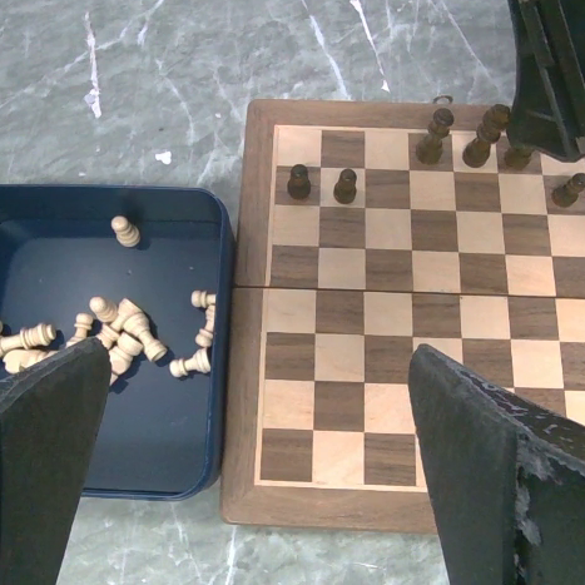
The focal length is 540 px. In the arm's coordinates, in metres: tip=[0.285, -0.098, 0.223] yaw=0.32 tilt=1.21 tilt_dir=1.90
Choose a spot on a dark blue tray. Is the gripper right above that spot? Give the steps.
Dark blue tray: pixel (28, 253)
Spot straight below the gripper: (273, 416)
Error right in the picture: about -0.179 m
Error up in the picture: about 0.113 m
Picture right, in the arm's axes = (cos(yaw), sin(yaw)) = (cos(0.32), sin(0.32)) = (0.949, 0.315)
Picture up, in the arm's axes = (-sin(yaw), cos(yaw)) = (-0.315, 0.949)
Move = error right * picture right + error up * picture up = -0.179 * (0.949, 0.315) + 0.113 * (-0.315, 0.949) = (-0.205, 0.051) m
Goal = tip + move = (0.285, -0.098) + (-0.205, 0.051) = (0.080, -0.047) m
Distance to move = sqrt((-0.205)^2 + 0.051^2) = 0.211 m
Lined up (within 0.02 m)? 0.211 >= 0.02, so no
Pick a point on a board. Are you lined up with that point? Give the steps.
Board: pixel (496, 277)
Spot straight below the gripper: (273, 416)
Error right in the picture: about 0.143 m
Error up in the picture: about 0.089 m
Picture right, in the arm's axes = (cos(yaw), sin(yaw)) = (cos(0.32), sin(0.32)) = (0.949, 0.315)
Picture up, in the arm's axes = (-sin(yaw), cos(yaw)) = (-0.315, 0.949)
Move = error right * picture right + error up * picture up = 0.143 * (0.949, 0.315) + 0.089 * (-0.315, 0.949) = (0.108, 0.130) m
Goal = tip + move = (0.285, -0.098) + (0.108, 0.130) = (0.393, 0.032) m
Distance to move = sqrt(0.108^2 + 0.130^2) = 0.169 m
Lined up (within 0.02 m)? 0.169 >= 0.02, so no
